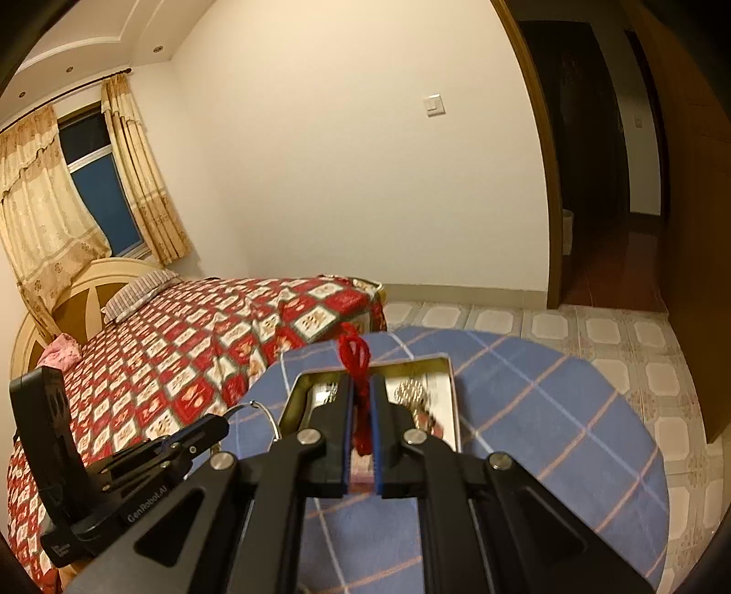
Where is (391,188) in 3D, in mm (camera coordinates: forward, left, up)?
(1333, -175, 631)

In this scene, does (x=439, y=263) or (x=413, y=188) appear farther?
(x=439, y=263)

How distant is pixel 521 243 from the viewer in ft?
3.740

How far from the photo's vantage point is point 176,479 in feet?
0.340

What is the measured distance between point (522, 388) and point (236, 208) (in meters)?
2.292

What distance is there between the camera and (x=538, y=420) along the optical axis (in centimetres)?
23.6

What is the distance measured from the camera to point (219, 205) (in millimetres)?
2123

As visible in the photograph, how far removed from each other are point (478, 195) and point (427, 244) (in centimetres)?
39.1

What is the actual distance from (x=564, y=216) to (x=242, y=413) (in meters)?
2.069

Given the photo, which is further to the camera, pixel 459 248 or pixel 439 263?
pixel 439 263

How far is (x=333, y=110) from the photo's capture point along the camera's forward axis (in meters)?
1.203

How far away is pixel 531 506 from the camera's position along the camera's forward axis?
4.8cm

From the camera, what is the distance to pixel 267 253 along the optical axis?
214.4 cm

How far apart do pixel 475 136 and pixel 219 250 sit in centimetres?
221.1

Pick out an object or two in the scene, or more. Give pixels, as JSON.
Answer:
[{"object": "tiled floor", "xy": [616, 338]}, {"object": "red cord necklace", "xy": [354, 354]}, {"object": "bangle", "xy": [267, 414]}, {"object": "tin", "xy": [449, 379]}]

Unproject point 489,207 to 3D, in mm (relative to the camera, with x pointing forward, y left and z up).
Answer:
(1130, -611, 486)

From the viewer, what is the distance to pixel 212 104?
1.494 metres

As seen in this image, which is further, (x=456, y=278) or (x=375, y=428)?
(x=456, y=278)
